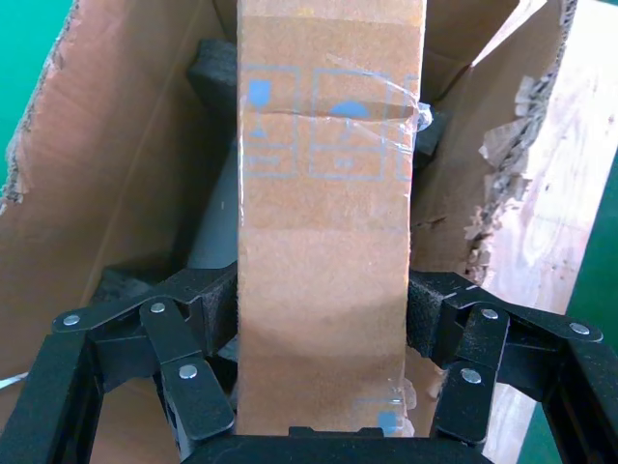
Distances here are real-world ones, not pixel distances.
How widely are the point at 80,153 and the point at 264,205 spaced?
0.265 metres

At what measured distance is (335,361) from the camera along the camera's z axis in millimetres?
126

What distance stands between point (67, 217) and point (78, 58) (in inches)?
4.75

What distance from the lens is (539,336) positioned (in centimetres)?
10.7

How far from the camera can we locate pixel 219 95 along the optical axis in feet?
1.426

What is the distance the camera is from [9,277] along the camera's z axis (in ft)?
0.943

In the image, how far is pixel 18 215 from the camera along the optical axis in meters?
0.281

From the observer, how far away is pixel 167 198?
47.0cm

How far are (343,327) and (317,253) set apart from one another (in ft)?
0.077

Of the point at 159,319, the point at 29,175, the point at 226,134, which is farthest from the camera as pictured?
the point at 226,134

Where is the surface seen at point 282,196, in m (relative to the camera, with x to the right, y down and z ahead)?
(-0.008, -0.010, 0.121)

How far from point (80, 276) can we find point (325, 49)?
33.8 centimetres

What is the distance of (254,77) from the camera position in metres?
0.118

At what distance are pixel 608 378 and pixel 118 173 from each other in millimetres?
378

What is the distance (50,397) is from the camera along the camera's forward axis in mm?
77

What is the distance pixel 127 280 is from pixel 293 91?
339 millimetres

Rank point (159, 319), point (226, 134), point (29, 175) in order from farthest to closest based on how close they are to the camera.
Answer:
point (226, 134)
point (29, 175)
point (159, 319)

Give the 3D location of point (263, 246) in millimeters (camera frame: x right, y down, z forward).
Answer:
(-13, 4, 122)

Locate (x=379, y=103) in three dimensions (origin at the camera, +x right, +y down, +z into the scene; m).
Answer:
(0.020, -0.036, 0.121)

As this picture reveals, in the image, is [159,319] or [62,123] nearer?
[159,319]

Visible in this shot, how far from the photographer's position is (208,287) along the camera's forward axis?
0.121 metres

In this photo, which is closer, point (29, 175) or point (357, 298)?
point (357, 298)

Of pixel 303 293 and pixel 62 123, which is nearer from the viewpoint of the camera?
pixel 303 293
